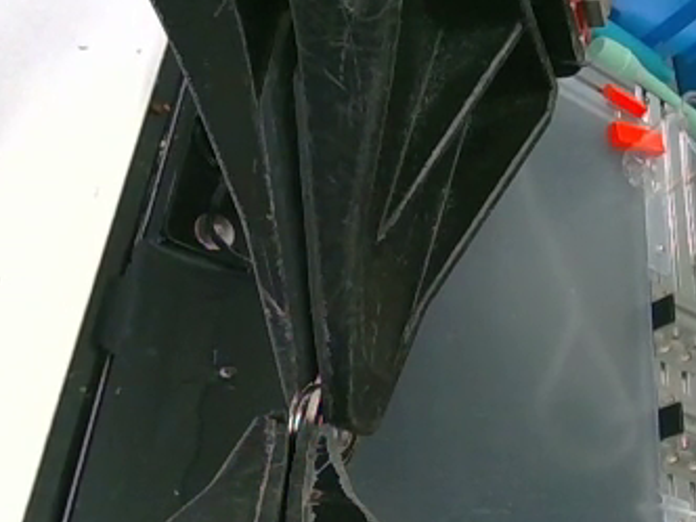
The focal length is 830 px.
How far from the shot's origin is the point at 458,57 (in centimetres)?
15.3

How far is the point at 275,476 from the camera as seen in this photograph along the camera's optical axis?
0.11 metres

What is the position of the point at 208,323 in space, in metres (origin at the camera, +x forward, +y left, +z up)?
(0.567, 0.096, -0.044)

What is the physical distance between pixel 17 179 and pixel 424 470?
0.35 meters

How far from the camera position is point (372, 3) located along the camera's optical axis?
121 mm

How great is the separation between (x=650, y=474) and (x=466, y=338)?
0.737ft

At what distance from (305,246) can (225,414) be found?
1.374 ft

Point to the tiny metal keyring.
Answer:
(311, 411)

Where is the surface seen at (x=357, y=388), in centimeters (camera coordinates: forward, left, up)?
(14.6, -0.2, -2.3)

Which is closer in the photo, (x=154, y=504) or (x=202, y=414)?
(x=154, y=504)

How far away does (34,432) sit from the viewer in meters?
0.48

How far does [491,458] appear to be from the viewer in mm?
653

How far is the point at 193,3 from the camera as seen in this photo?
0.435 feet

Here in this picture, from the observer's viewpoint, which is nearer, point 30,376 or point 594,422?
point 30,376

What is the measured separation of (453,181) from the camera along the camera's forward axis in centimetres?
16.7

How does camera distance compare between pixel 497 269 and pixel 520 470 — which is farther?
pixel 497 269

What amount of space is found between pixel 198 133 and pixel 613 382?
0.44 meters

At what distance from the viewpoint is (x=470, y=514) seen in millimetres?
617
